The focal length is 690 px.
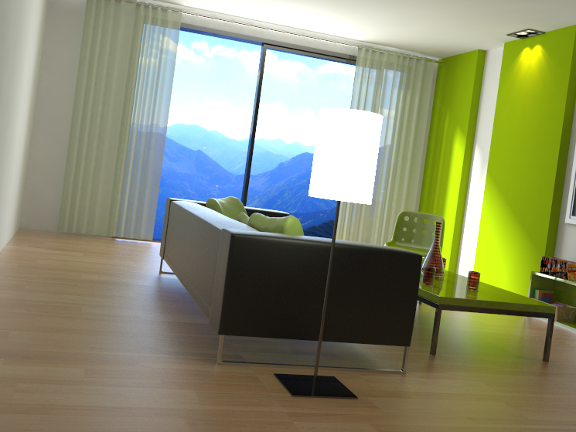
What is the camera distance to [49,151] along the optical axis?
731 centimetres

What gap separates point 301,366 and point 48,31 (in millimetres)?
5352

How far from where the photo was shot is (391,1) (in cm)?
618

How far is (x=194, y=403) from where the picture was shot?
2.69 metres

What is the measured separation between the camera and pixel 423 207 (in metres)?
8.53

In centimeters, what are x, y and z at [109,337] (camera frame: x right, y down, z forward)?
(-90, 61, 347)

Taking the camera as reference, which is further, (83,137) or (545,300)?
(83,137)

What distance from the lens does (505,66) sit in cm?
715

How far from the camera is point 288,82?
559 inches

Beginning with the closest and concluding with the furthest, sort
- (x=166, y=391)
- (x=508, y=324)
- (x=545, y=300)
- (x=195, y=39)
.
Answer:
1. (x=166, y=391)
2. (x=508, y=324)
3. (x=545, y=300)
4. (x=195, y=39)

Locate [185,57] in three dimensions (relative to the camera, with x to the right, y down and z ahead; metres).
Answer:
(-2.08, -3.20, 13.71)

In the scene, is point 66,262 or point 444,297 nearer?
point 444,297

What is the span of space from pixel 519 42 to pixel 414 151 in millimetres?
1933

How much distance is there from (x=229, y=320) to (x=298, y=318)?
1.12 feet

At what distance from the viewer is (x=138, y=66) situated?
7.39 meters

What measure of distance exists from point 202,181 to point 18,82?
881 cm

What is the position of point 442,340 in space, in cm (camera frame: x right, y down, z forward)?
(100, 81, 451)

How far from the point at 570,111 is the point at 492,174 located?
1176 mm

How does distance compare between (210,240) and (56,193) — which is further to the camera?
(56,193)

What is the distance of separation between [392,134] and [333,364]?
516 cm

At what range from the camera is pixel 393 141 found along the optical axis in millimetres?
8343

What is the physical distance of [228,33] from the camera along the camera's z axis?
7735 millimetres

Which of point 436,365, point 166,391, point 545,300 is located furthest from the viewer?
point 545,300
